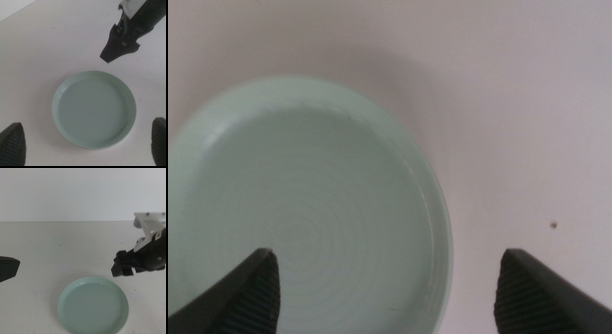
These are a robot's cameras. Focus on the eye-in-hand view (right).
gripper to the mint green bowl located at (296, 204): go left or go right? left
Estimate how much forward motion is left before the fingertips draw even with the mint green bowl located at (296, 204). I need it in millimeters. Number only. 129
